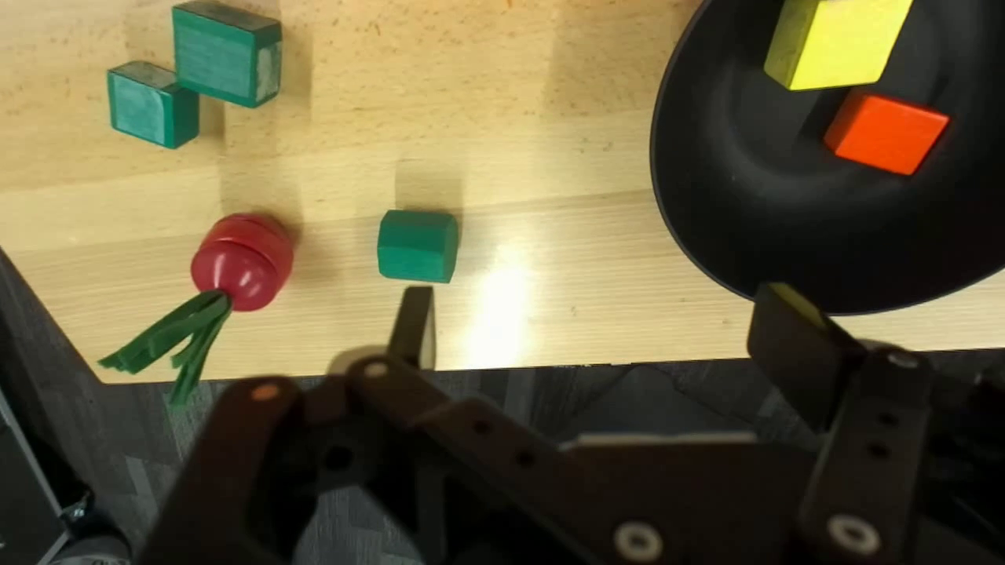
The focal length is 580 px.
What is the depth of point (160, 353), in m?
0.265
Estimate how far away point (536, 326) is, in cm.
37.2
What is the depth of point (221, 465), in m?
0.086
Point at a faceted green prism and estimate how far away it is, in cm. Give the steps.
Position in the image: (416, 247)
Edges: (377, 243), (458, 247)
Apparent size = sqrt((458 - 377)^2 + (247 - 243)^2) = 81 px
True size ≈ 4.5 cm
Distance = focal length * true size / apparent size = 580 * 4.5 / 81 = 32.2 cm
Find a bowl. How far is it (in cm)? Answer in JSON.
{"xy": [785, 250], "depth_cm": 28.3}
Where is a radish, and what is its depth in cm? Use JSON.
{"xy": [241, 263], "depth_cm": 31.4}
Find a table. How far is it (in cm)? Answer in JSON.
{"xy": [550, 140], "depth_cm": 30.2}
